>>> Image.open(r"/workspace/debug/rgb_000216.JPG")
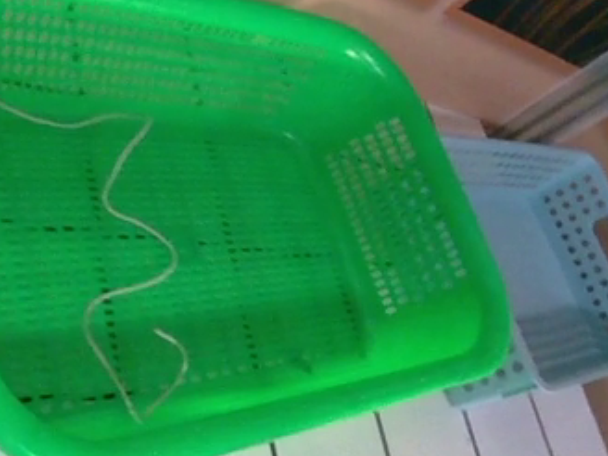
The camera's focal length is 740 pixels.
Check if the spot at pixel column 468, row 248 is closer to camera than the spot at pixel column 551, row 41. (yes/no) Yes
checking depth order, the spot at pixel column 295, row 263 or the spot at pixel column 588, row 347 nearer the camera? spot at pixel column 295, row 263
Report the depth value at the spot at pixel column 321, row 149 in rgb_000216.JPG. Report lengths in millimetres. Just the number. 588
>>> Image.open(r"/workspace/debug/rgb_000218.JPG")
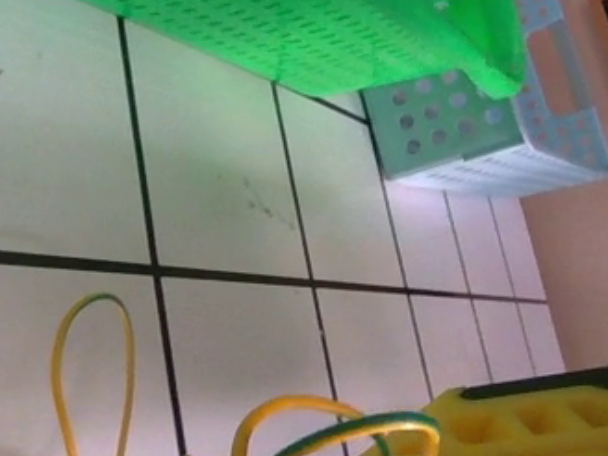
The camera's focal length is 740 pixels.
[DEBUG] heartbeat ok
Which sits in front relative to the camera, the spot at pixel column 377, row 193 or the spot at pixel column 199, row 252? spot at pixel column 199, row 252
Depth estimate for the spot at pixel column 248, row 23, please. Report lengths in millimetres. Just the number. 260
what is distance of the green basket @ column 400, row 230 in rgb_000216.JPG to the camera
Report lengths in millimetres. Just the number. 550
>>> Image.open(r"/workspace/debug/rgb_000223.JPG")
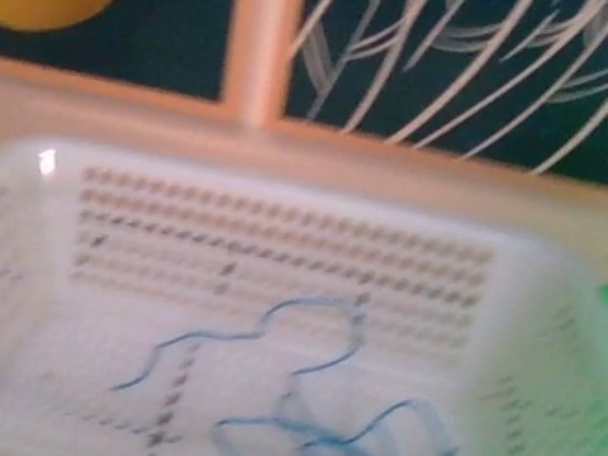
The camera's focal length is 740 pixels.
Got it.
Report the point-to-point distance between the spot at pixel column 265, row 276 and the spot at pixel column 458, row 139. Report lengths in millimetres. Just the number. 162
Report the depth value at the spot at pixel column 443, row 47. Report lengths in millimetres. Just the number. 472
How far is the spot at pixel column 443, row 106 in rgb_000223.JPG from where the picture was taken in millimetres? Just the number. 491
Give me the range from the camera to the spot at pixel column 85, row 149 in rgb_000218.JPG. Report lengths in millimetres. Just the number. 229
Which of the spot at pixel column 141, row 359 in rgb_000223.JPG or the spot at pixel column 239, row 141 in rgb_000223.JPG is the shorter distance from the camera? spot at pixel column 141, row 359 in rgb_000223.JPG
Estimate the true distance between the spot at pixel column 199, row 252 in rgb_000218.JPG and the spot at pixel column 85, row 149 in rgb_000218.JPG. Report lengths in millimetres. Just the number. 58
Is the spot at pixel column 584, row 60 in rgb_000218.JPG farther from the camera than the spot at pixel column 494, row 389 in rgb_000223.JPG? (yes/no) Yes
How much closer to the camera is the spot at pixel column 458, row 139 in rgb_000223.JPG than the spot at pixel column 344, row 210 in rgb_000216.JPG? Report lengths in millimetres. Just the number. 76
